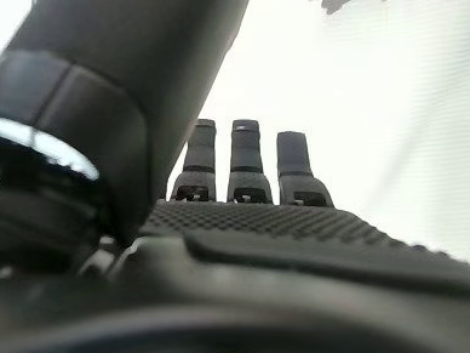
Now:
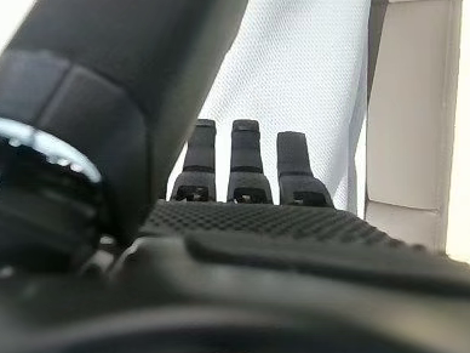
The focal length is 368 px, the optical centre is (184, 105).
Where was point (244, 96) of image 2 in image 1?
[434, 128]
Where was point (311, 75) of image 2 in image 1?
out of view
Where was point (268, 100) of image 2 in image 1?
[466, 132]
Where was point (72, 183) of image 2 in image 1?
on the gripper
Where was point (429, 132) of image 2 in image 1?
out of view
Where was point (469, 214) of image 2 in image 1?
out of view
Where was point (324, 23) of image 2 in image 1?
out of view
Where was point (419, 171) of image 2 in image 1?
out of view
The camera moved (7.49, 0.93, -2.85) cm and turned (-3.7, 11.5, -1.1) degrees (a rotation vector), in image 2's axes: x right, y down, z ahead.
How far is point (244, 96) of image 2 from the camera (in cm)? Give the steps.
In image 1: (434, 128)
Lens distortion: small
Corrected for the turn = (434, 128) rotated by (3.7, -11.5, 1.1) degrees = (337, 107)
Parallax in x = 337 - 244 = 93 px
Pixels from centre = 337 - 184 = 153 px
Depth = (focal length * move right - pixels from centre * move ahead) / parallax = (368 * 7.49 - 153 * (-2.85)) / 93 = (2756.32 - (-436.05)) / 93 = 3192.37 / 93 = 34.3 cm
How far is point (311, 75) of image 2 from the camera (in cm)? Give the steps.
In image 1: out of view, so can't triangulate
Depth by eye ~ 36.5 cm
